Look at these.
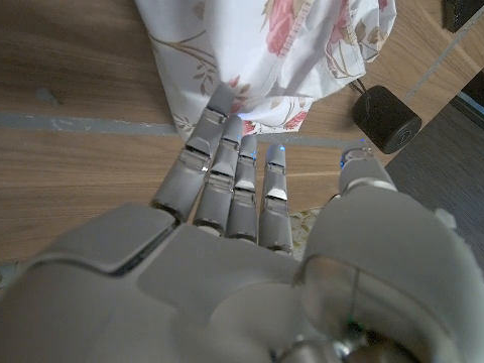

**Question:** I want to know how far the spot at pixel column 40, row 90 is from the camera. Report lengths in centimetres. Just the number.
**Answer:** 24.2

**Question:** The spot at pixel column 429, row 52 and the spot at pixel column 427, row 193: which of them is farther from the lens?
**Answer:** spot at pixel column 427, row 193

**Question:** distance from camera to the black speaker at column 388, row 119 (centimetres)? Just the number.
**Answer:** 37.3

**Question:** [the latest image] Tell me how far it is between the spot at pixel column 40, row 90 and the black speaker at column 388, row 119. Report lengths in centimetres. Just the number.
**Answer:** 47.2

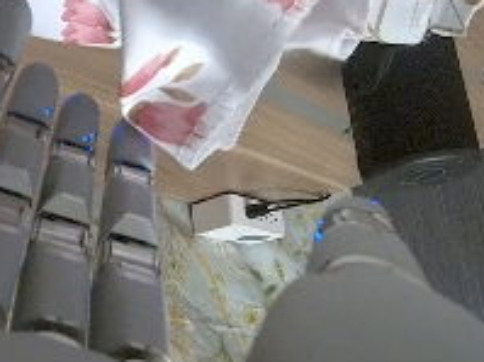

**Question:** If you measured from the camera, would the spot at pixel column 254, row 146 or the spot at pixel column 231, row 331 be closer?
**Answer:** spot at pixel column 254, row 146

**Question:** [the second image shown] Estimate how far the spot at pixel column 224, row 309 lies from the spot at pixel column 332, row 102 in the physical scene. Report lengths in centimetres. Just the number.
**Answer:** 32.7

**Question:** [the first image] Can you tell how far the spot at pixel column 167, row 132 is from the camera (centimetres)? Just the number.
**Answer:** 32.2

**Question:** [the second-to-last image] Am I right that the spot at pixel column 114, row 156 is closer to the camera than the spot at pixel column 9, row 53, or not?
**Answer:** Nope

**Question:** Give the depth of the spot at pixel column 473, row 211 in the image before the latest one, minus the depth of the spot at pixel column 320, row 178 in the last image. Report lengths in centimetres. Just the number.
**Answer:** 50.8

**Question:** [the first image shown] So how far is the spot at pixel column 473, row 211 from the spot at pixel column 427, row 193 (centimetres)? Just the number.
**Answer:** 25.8

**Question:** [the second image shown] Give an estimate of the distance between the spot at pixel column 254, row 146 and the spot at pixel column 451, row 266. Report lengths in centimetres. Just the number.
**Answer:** 137.4

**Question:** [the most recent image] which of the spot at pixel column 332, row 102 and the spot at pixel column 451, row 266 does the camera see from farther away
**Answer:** spot at pixel column 451, row 266

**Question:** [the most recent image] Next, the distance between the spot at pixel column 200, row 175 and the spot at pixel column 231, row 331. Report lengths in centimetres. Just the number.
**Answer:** 20.9

